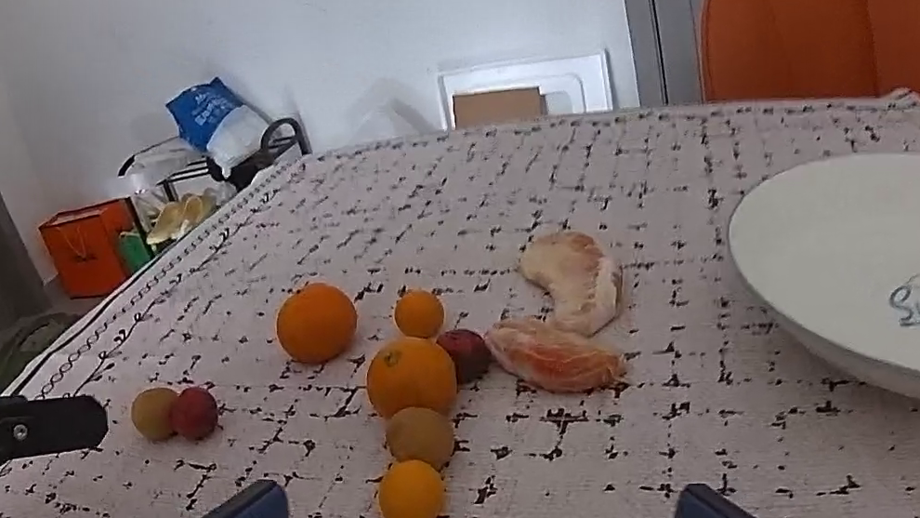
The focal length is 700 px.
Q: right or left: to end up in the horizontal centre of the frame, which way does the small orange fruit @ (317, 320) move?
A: Right
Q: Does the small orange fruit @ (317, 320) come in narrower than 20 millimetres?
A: No
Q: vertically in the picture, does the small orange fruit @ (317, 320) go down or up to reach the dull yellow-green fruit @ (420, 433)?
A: Down
